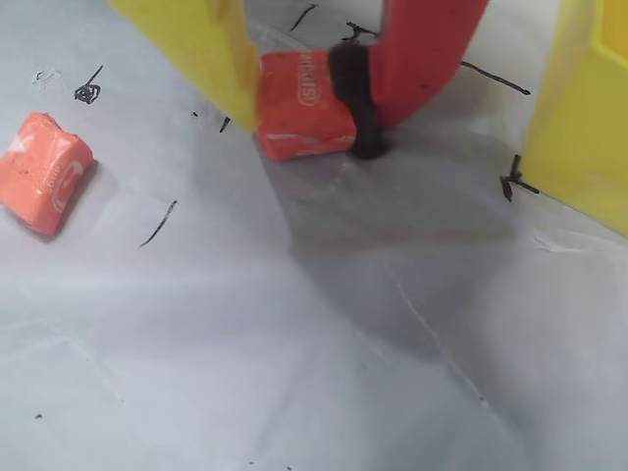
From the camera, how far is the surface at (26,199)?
8.6 centimetres
